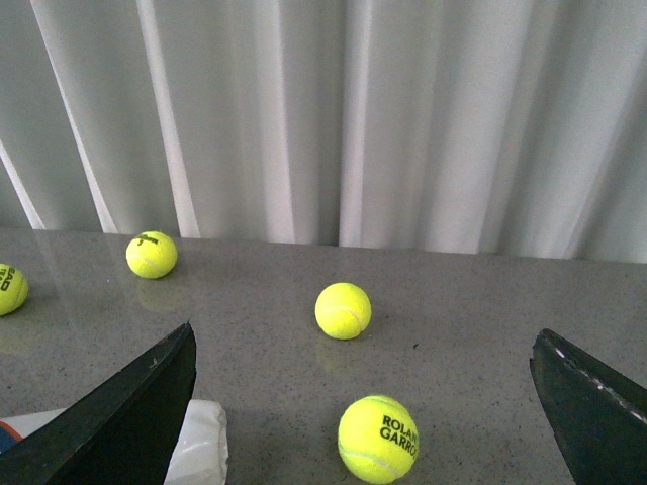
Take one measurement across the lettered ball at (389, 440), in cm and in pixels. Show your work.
Actual size ≈ 6.7 cm
Opposite edges: (338, 440), (419, 440)
Size in the image = 419 − 338 = 81 px
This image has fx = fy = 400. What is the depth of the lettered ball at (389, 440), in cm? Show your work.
Depth = focal length × actual size / size in the image = 400 × 6.7 / 81 = 33.1 cm
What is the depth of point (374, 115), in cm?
56.7
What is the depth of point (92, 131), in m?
0.61
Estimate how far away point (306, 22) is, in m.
0.52
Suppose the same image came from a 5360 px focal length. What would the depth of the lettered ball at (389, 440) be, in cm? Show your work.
Depth = focal length × actual size / size in the image = 5360 × 6.7 / 81 = 443.4 cm
